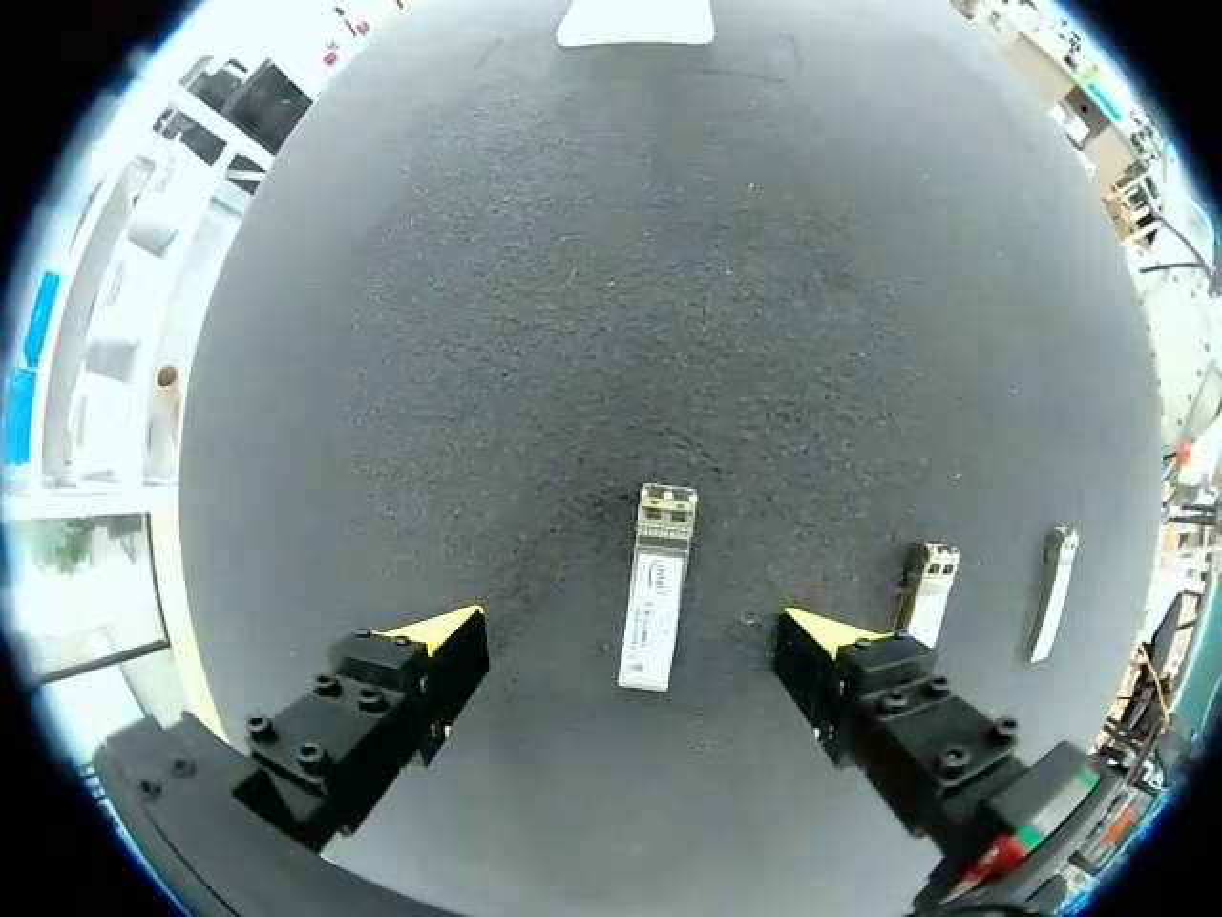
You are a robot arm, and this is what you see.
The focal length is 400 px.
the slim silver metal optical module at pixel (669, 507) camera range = 100 millimetres.
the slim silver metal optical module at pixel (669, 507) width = 13 millimetres.
